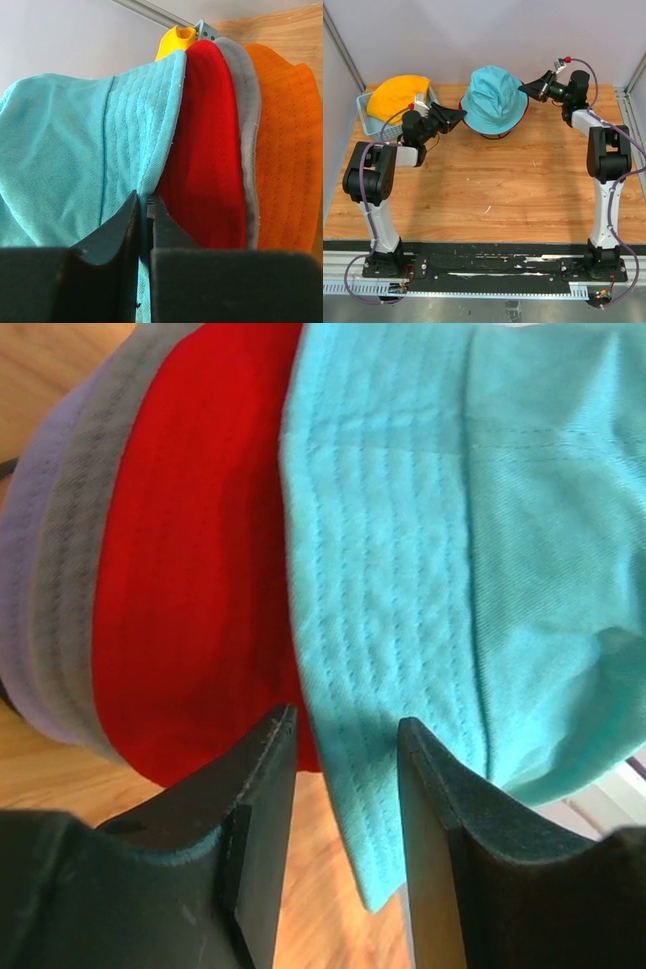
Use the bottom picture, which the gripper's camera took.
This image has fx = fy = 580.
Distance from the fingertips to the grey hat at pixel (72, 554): 8.5 cm.
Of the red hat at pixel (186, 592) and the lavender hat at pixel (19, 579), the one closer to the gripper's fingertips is the red hat.
